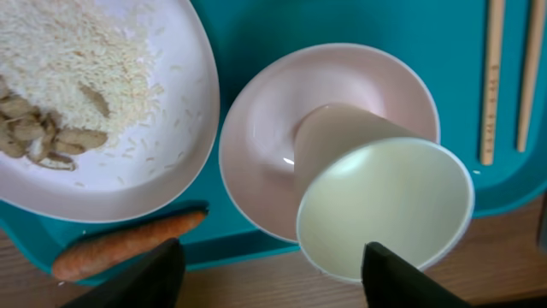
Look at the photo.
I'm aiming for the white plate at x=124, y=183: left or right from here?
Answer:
left
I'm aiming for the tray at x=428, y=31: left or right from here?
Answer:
right
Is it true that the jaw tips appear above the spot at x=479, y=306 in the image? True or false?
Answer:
true
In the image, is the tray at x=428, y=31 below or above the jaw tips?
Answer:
above
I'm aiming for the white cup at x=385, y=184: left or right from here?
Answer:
right
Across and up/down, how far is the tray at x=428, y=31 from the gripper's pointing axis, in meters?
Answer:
right by 0.095 m and up by 0.066 m
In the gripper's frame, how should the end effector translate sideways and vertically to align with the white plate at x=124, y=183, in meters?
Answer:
left by 0.110 m and down by 0.036 m
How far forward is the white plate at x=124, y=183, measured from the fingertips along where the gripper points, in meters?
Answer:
0.102 m
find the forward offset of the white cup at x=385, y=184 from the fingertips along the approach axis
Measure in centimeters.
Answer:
6.9 cm
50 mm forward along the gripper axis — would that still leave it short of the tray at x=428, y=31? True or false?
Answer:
true
